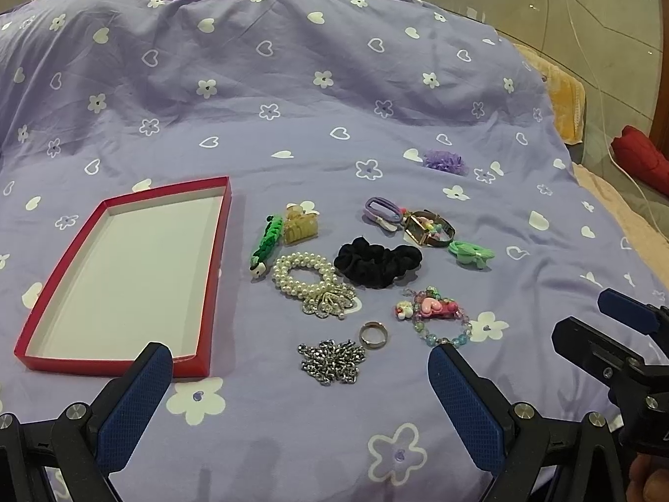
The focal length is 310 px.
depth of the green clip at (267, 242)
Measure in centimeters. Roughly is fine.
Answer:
31
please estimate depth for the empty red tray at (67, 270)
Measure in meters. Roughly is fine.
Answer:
0.30
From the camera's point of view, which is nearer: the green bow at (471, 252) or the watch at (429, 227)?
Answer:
green bow
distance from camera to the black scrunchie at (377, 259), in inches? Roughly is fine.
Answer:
12
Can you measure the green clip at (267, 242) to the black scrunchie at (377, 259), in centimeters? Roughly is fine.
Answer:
11
